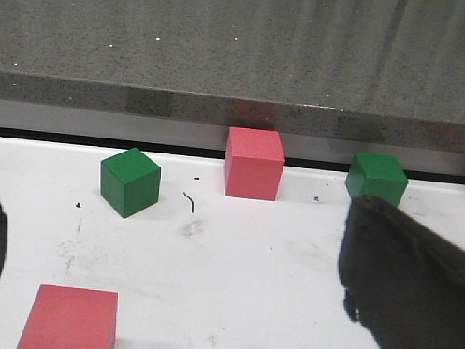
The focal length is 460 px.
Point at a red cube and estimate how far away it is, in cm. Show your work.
Pixel: (254, 163)
Edge pixels: (251, 197), (258, 129)
Size in the image = √((258 − 251)² + (197 − 129)²) = 68 px
Physical size ≈ 8.1 cm
Depth = focal length × physical size / size in the image = 460 × 8.1 / 68 = 54.8 cm
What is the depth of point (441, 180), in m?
0.602
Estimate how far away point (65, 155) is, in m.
0.573
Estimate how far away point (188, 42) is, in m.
0.678
